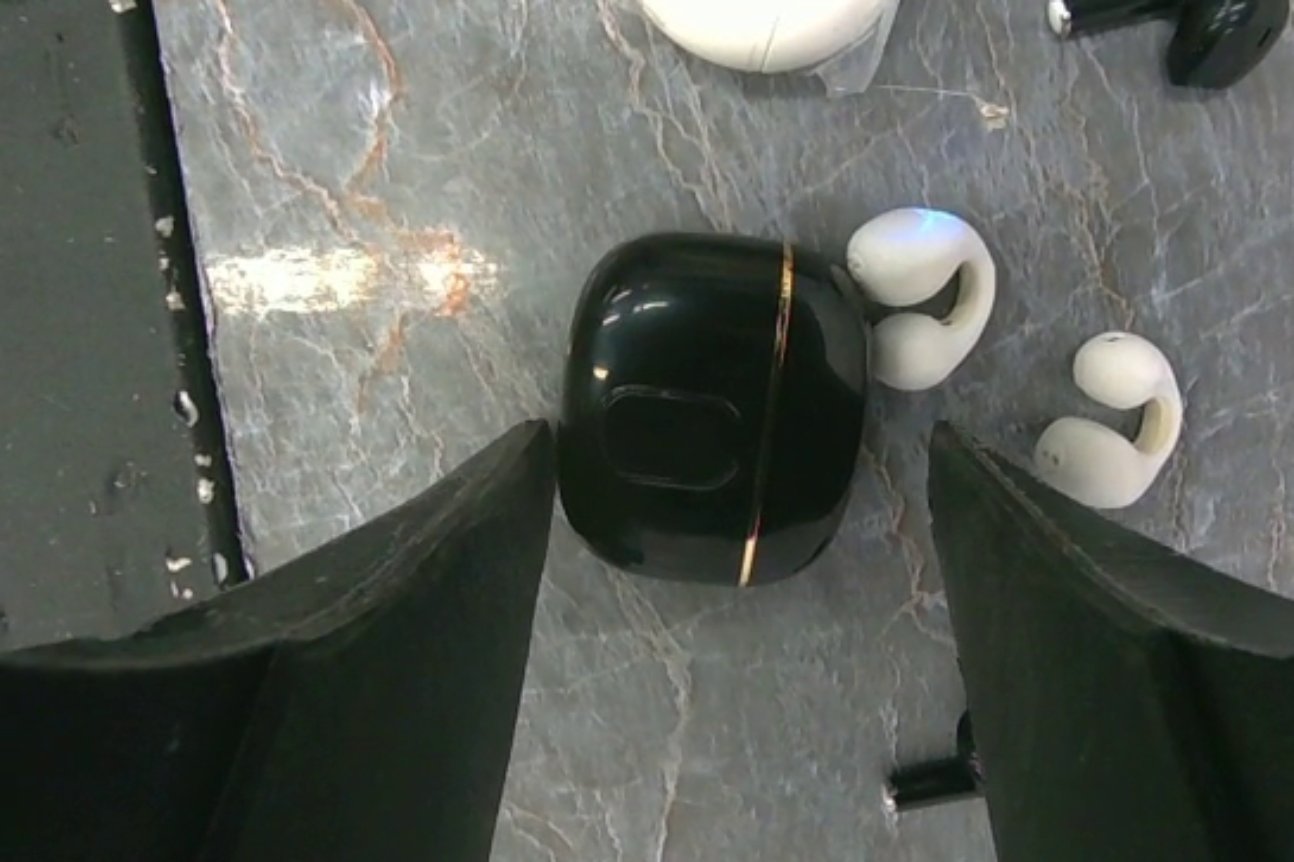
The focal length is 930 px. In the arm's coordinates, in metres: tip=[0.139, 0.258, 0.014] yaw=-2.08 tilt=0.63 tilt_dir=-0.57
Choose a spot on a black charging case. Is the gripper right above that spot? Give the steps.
Black charging case: at (718, 357)
Going straight down, the gripper lands at: (741, 446)
Error right in the picture ≈ -0.004 m
Error up in the picture ≈ 0.021 m
Picture right, in the arm's axes = (cos(yaw), sin(yaw)) = (cos(-2.08), sin(-2.08)) = (-0.487, -0.873)
Picture up, in the arm's axes = (-sin(yaw), cos(yaw)) = (0.873, -0.487)
Move = error right · picture right + error up · picture up = -0.004 · (-0.487, -0.873) + 0.021 · (0.873, -0.487) = (0.020, -0.007) m
Target = tip + move = (0.139, 0.258) + (0.020, -0.007) = (0.159, 0.251) m
Distance to move = √(0.020² + (-0.007)²) = 0.021 m
Lined up (within 0.02 m)? 0.021 ≥ 0.02, so no
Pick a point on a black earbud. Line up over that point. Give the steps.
Black earbud: at (1228, 8)
Going straight down, the gripper lands at: (741, 446)
Error right in the picture ≈ 0.068 m
Error up in the picture ≈ 0.068 m
Picture right, in the arm's axes = (cos(yaw), sin(yaw)) = (cos(-2.08), sin(-2.08)) = (-0.487, -0.873)
Picture up, in the arm's axes = (-sin(yaw), cos(yaw)) = (0.873, -0.487)
Move = error right · picture right + error up · picture up = 0.068 · (-0.487, -0.873) + 0.068 · (0.873, -0.487) = (0.026, -0.092) m
Target = tip + move = (0.139, 0.258) + (0.026, -0.092) = (0.165, 0.166) m
Distance to move = √(0.026² + (-0.092)²) = 0.096 m
Already lined up (within 0.02 m)? 0.096 ≥ 0.02, so no
